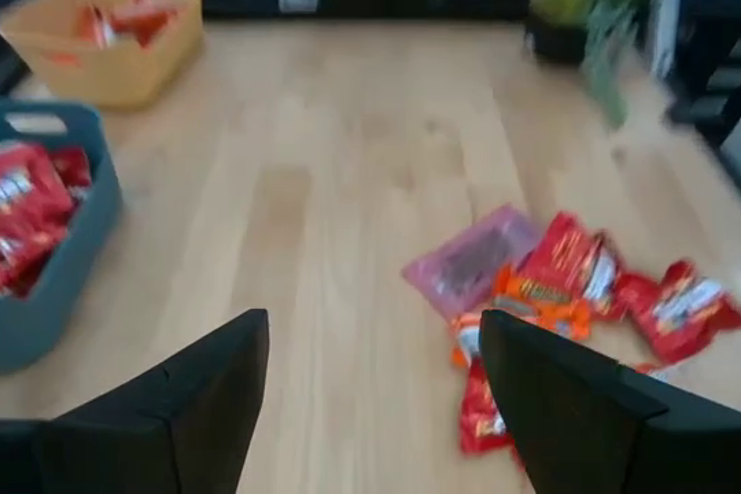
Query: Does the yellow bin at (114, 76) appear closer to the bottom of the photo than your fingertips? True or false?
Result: false
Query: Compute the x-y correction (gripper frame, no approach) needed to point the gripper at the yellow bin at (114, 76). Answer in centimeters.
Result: 23 cm left; 7 cm up
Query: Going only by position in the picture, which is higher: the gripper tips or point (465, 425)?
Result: the gripper tips
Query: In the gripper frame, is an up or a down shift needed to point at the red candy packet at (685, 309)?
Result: down
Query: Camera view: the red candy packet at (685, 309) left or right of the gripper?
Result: right
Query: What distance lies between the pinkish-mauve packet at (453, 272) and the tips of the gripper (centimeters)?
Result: about 24 cm
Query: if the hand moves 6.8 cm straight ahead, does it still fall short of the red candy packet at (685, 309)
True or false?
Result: true
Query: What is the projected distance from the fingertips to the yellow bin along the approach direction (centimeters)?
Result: about 37 cm
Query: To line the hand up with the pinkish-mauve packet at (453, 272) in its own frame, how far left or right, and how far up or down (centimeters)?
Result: 7 cm right; 7 cm down
